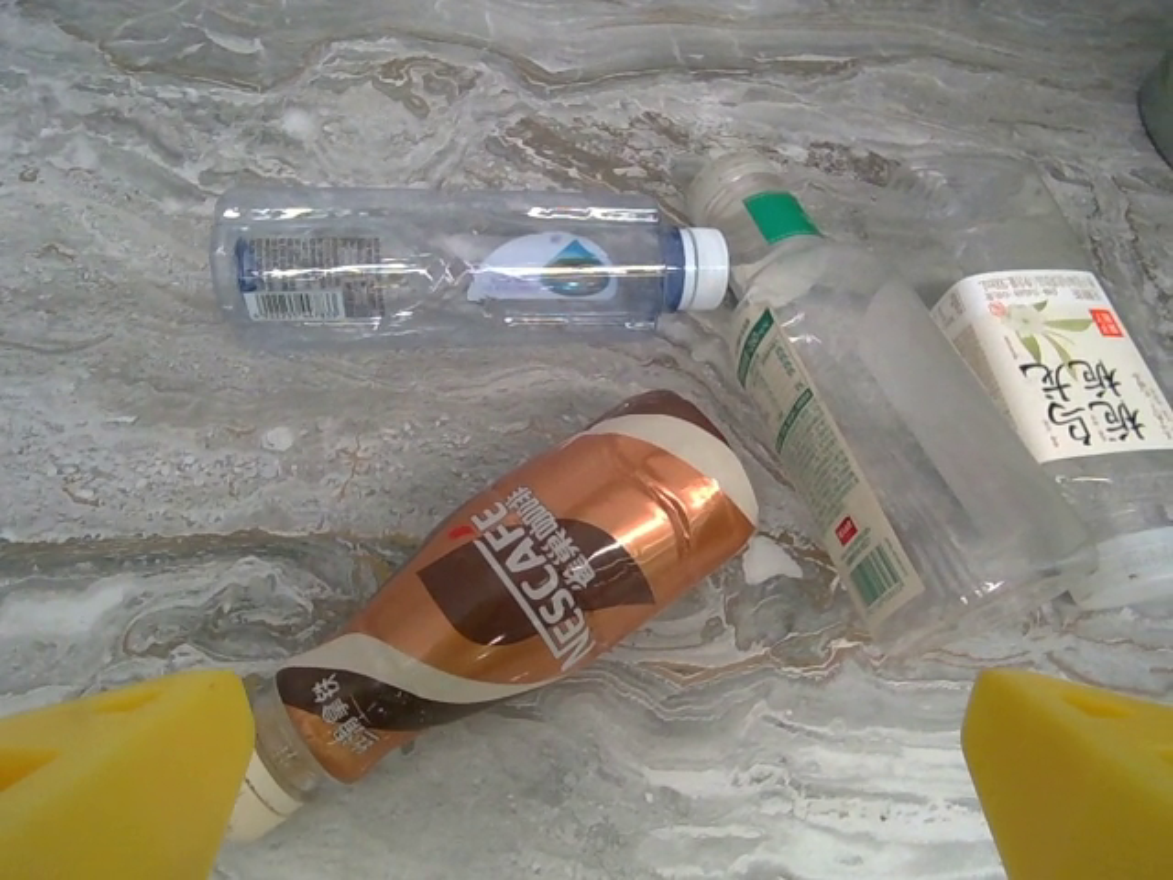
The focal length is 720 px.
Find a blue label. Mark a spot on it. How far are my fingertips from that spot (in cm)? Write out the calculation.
Where the fingertips would meet: pixel (605, 711), depth ~ 9.3 cm
Blue label: pixel (550, 268), depth ~ 25.6 cm
Ahead = object depth - fingertip depth = 25.6 - 9.3 = 16.3 cm
Right of the fingertips ~ -1.7 cm
Down from the fingertips ~ -9.6 cm
Distance = sqrt(ahead**2 + right**2 + down**2) = sqrt(16.3**2 + (-1.7)**2 + (-9.6)**2) = 19.0 cm
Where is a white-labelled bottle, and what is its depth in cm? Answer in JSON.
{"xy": [1054, 367], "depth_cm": 25.7}
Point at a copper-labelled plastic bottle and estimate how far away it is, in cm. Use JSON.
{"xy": [550, 587], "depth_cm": 18.3}
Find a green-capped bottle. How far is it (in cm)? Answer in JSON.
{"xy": [816, 440], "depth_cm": 23.3}
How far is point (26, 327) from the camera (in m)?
0.26
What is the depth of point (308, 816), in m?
0.20
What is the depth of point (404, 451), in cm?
25.8
